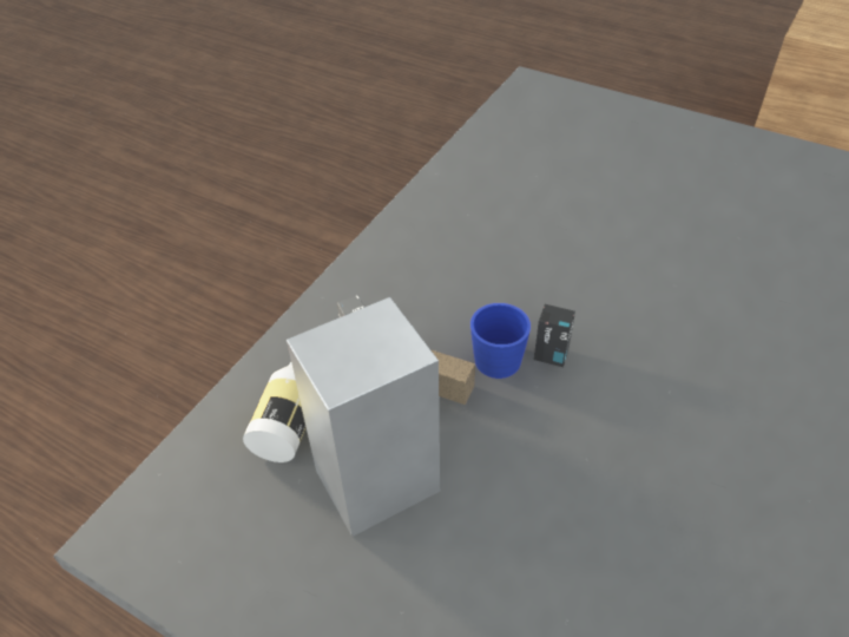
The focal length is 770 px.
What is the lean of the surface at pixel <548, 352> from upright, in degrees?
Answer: 0°.
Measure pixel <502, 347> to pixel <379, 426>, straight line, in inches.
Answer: 9.1 inches.
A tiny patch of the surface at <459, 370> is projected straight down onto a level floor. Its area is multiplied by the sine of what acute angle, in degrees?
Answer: 90°.
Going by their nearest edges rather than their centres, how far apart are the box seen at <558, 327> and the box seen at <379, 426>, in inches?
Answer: 7.3 inches.
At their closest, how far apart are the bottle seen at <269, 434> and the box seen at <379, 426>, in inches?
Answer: 0.8 inches.
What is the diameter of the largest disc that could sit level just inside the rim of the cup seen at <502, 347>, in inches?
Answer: 2.4 inches.
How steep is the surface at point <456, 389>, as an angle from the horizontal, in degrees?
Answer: 90°.
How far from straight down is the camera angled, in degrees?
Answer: 43°.
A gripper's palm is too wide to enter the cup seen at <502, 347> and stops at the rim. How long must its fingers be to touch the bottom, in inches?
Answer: 2.2 inches.
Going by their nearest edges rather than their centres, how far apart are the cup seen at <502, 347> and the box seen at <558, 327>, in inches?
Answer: 0.3 inches.
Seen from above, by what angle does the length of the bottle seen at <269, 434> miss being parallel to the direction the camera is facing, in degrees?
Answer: 14°.
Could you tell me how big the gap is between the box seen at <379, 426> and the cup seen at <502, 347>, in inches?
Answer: 4.6 inches.
